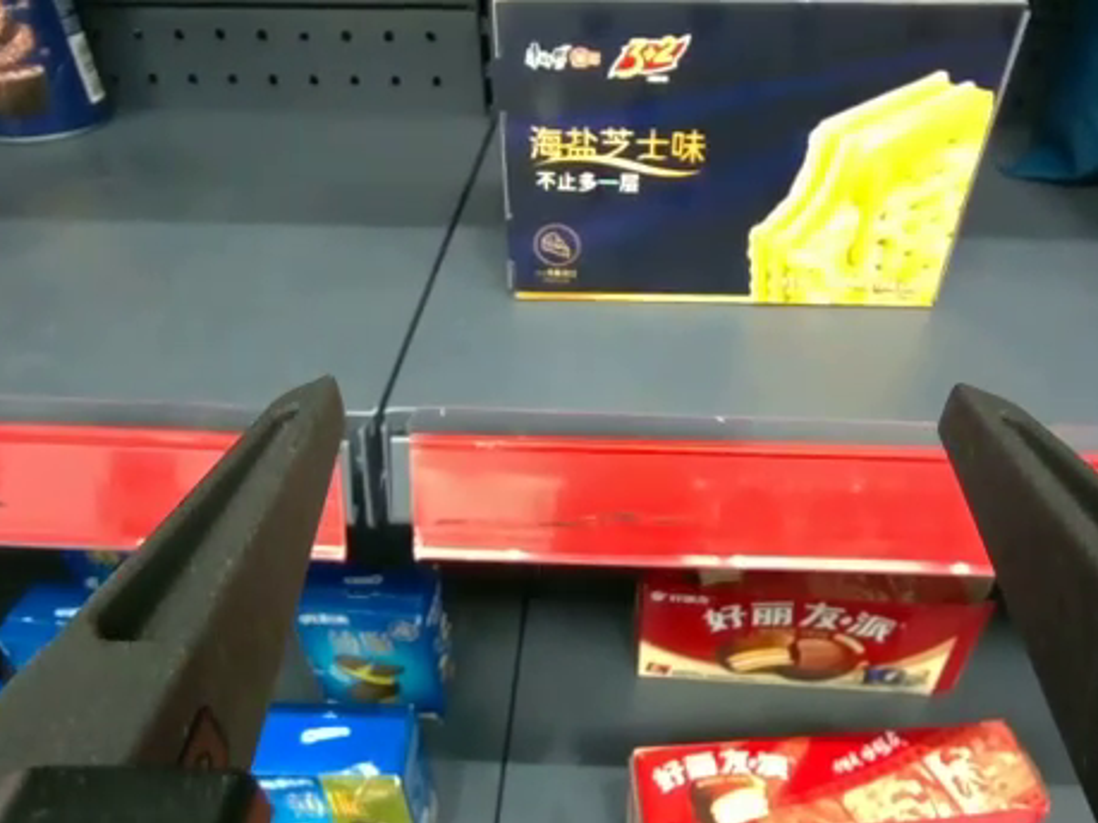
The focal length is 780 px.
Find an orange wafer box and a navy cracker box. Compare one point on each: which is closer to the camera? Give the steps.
Orange wafer box: at (895, 788), depth ~ 48.1 cm
Navy cracker box: at (742, 139), depth ~ 28.9 cm
Comparison: 28.9 < 48.1
Closer: navy cracker box
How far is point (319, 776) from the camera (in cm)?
46.1
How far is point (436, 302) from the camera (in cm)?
31.8
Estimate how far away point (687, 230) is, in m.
0.31
